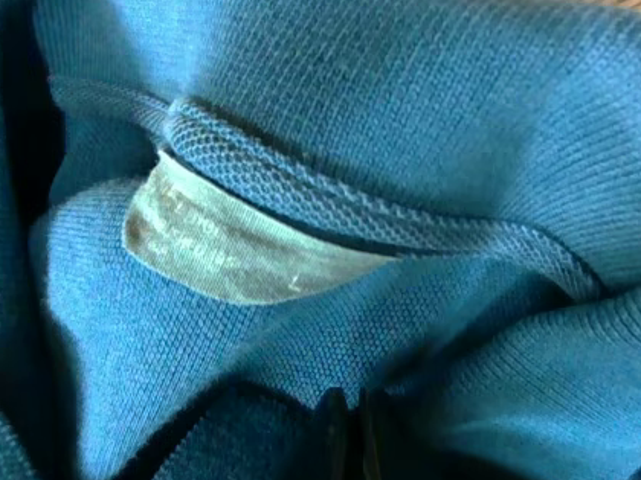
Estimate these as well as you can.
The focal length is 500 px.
In this picture, how far from the camera is the spot at <548, 285> in mm? Roughly is fine. Digits only. -> 89
Distance, the spot at <421, 227> to the spot at <101, 37> in mm? Roughly is fine. Digits only. -> 80
In the actual world, the spot at <203, 387> is how far from the spot at <304, 194> in mm? Roughly is fine. Digits only. -> 44
